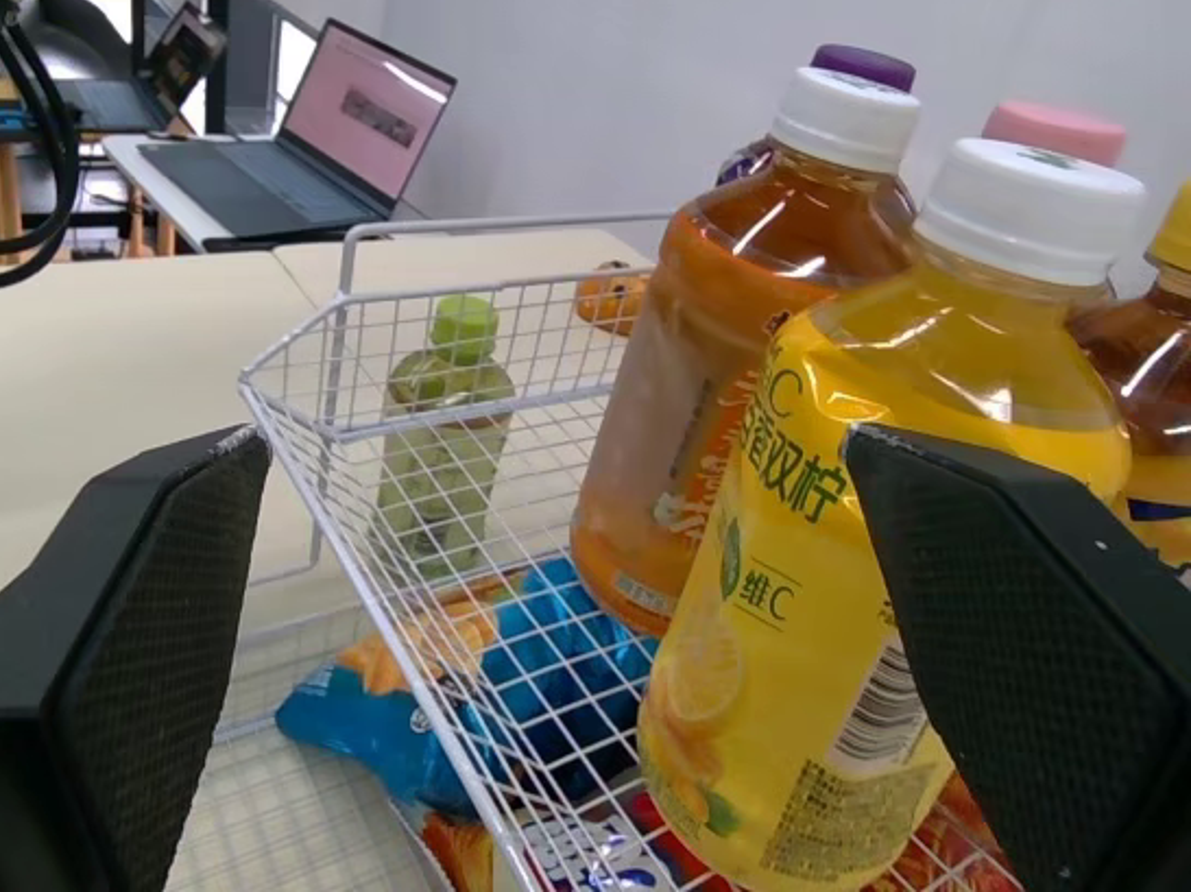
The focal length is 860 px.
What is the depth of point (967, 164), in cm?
13.5
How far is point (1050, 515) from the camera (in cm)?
7.1
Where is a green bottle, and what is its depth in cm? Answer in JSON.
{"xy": [437, 467], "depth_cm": 36.5}
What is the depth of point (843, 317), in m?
0.150
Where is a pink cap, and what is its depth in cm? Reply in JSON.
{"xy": [1072, 127], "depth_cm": 20.0}
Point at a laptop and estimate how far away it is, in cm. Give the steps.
Location: (369, 105)
Endpoints: (215, 217), (435, 67)
Size in pixels = sqrt((435 - 215)^2 + (217 - 67)^2) = 266 px
Actual size ≈ 34.8 cm
Depth = focal length * actual size / size in pixels = 860 * 34.8 / 266 = 112.5 cm
